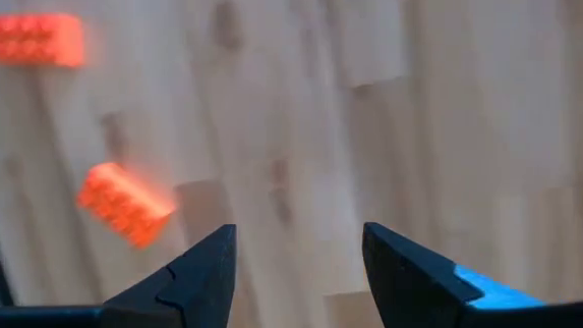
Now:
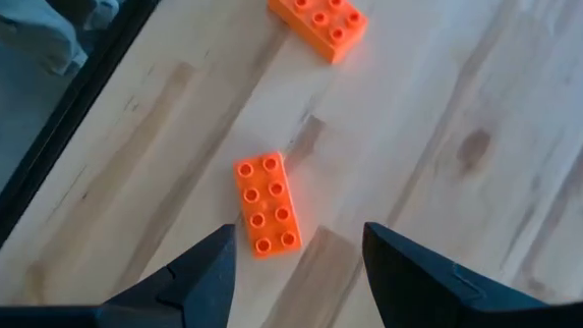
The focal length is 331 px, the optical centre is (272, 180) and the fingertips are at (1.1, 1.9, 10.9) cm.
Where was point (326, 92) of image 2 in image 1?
[95, 89]
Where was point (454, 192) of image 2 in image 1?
[235, 78]
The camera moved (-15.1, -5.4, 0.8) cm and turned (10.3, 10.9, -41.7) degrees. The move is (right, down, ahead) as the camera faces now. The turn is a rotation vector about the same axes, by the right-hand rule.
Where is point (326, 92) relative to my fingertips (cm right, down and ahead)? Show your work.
Match in image 1: (95, 89)
Lens distortion: small
Corrected for the turn = (95, 89) rotated by (-10.3, -10.9, 41.7) degrees = (119, 22)
Disparity in x = 119 - 326 = -207 px
Pixels from centre = 119 - 272 = -153 px
Depth = (focal length · move right - pixels from centre · move ahead) / disparity = (331 · (-15.1) - (-153) · 0.8) / (-207) = (-4998.1 - (-122.4)) / (-207) = -4875.7 / (-207) = 23.6 cm
Right of the camera = (x - centre x) · depth / focal length = (326 - 272) · 23.6 / 331 = 3.9 cm
Down from the camera = (y - centre y) · depth / focal length = (92 - 180) · 23.6 / 331 = -6.3 cm
From the fingertips = (right, down, depth) - fingertips = (3.9, -6.3, 23.6) - (1.1, 1.9, 10.9) = (2.8, -8.2, 12.7) cm
Between the fingers? no
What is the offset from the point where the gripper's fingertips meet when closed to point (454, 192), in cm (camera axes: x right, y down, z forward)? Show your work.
Match in image 1: (235, 78)
Lens distortion: small
Corrected for the turn = (235, 78) rotated by (-10.3, -10.9, 41.7) degrees = (234, 114)
Disparity in x = 234 - 454 = -220 px
Pixels from centre = 234 - 272 = -38 px
Depth = (focal length · move right - pixels from centre · move ahead) / disparity = (331 · (-15.1) - (-38) · 0.8) / (-220) = (-4998.1 - (-30.4)) / (-220) = -4967.7 / (-220) = 22.6 cm
Right of the camera = (x - centre x) · depth / focal length = (454 - 272) · 22.6 / 331 = 12.4 cm
Down from the camera = (y - centre y) · depth / focal length = (192 - 180) · 22.6 / 331 = 0.8 cm
From the fingertips = (right, down, depth) - fingertips = (12.4, 0.8, 22.6) - (1.1, 1.9, 10.9) = (11.3, -1.1, 11.7) cm
Between the fingers? no
